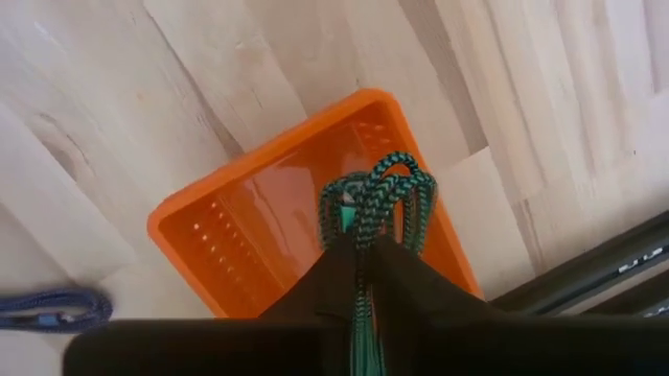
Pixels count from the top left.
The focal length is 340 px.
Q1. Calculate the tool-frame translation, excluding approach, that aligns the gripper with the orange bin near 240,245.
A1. left 6.3 centimeters and down 4.3 centimeters

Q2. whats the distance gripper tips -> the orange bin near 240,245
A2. 10.9 centimeters

